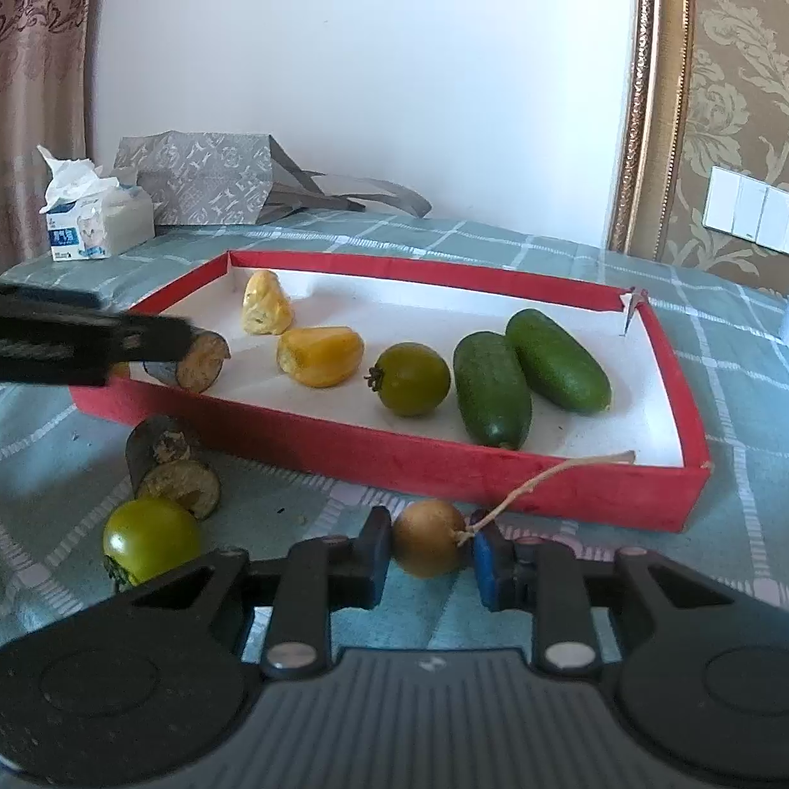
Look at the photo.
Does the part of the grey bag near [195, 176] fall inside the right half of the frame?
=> No.
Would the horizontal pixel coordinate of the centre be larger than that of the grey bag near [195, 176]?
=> Yes.
